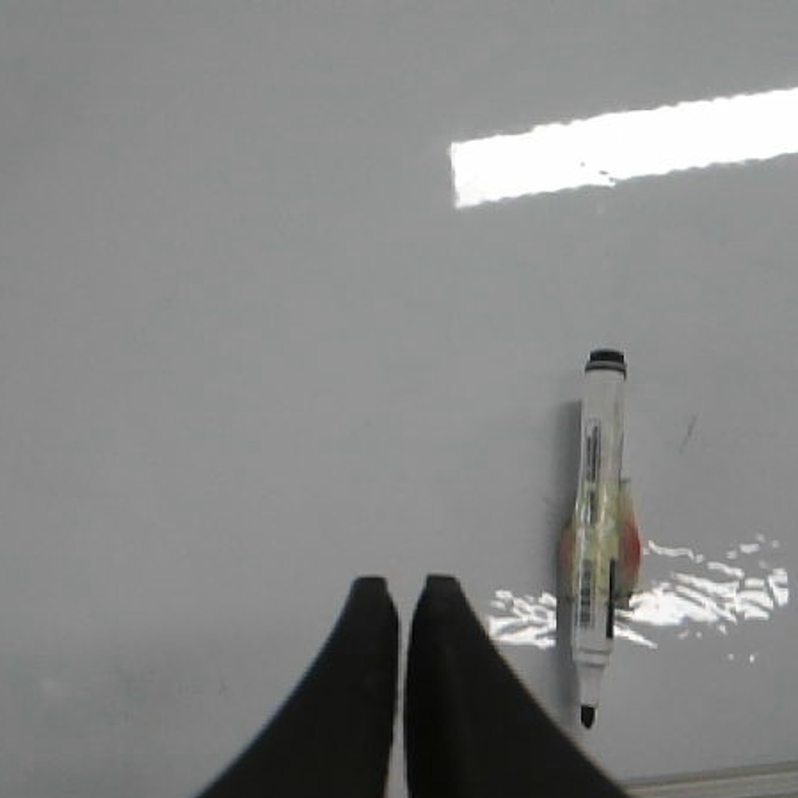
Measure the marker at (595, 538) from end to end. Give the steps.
Physical size ~ 13.5 cm
Edges: (589, 726), (603, 351)
Size in the image = sqrt((603 - 589)**2 + (726 - 351)**2) = 375 px
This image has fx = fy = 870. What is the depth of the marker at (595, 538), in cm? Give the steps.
Distance from the camera = focal length * physical size / size in the image = 870 * 13.5 / 375 = 31.3 cm
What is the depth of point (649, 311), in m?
0.36
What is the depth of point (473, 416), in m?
0.35
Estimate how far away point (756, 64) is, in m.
0.39
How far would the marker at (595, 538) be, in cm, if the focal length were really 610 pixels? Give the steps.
Distance from the camera = focal length * physical size / size in the image = 610 * 13.5 / 375 = 22.0 cm
